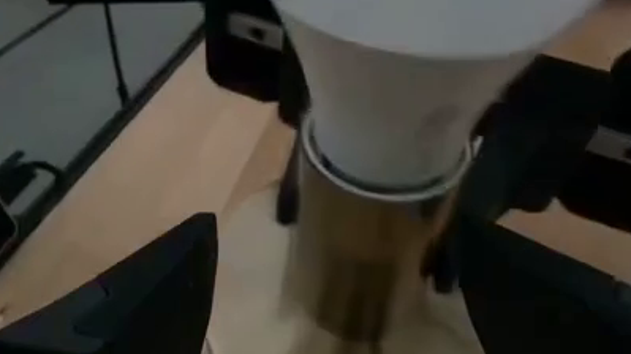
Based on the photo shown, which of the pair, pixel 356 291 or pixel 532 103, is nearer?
pixel 356 291

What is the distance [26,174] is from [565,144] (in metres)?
0.317

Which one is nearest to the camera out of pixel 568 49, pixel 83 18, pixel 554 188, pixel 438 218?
pixel 438 218

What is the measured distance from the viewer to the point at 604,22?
481 mm

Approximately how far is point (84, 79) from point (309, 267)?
2.146 meters

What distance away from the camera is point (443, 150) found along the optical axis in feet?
0.313

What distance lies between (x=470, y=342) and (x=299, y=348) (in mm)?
45

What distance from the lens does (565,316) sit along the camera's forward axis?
0.240 feet

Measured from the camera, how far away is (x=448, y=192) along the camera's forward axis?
0.108 m

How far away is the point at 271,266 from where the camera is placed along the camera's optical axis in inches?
6.19

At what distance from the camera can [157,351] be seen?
0.238 feet

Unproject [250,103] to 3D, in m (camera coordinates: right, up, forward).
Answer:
(-0.054, 0.062, 0.424)

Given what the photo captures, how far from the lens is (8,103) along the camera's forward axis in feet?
6.286

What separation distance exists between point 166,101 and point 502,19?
40.7cm

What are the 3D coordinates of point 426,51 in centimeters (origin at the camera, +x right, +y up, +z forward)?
(1.4, 1.6, 6.5)

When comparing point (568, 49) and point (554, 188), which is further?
point (568, 49)

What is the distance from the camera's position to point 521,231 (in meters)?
0.297

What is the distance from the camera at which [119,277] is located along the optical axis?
7.5 cm

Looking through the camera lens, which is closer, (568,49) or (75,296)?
(75,296)

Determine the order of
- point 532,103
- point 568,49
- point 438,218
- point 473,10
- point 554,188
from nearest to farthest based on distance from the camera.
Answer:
point 473,10
point 438,218
point 532,103
point 554,188
point 568,49

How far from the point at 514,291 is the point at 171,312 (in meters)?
0.054

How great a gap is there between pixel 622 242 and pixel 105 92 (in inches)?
76.16

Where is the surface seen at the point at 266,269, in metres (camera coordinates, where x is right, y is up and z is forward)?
(-0.015, -0.028, 0.157)
